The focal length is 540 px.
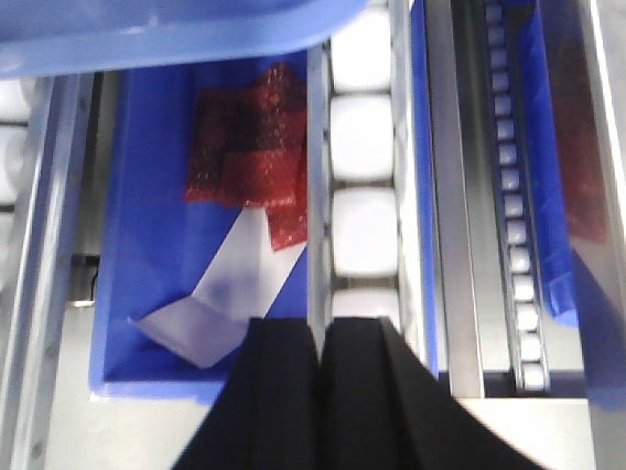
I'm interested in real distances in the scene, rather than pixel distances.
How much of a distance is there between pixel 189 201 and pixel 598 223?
62.2cm

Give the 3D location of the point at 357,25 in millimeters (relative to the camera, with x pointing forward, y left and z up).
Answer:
(201, -17, 78)

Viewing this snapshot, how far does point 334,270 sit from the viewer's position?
0.21 metres

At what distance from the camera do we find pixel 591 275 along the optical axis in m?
0.20

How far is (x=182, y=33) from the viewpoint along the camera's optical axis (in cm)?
16.4

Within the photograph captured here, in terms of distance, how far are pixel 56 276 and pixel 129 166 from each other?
39.6cm

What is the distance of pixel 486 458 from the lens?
6.9 centimetres

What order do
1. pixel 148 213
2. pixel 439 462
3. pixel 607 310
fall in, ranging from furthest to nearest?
1. pixel 148 213
2. pixel 607 310
3. pixel 439 462

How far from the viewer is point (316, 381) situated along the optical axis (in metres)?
0.09

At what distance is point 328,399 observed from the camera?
0.09 m

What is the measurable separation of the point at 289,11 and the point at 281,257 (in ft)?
1.92

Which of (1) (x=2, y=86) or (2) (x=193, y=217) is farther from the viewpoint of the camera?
(2) (x=193, y=217)

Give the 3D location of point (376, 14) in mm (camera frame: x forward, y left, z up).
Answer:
(204, -24, 84)

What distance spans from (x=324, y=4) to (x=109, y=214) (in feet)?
1.53

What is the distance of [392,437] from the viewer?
8.0 centimetres

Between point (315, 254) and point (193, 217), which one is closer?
point (315, 254)

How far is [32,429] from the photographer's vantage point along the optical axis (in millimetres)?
202

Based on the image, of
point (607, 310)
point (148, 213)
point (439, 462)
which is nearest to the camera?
point (439, 462)

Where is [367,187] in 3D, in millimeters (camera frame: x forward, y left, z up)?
(209, -21, 18)

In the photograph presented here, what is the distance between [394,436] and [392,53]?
0.16 metres

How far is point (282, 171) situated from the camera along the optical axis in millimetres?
739

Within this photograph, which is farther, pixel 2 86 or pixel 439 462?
pixel 2 86

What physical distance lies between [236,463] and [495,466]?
32 mm
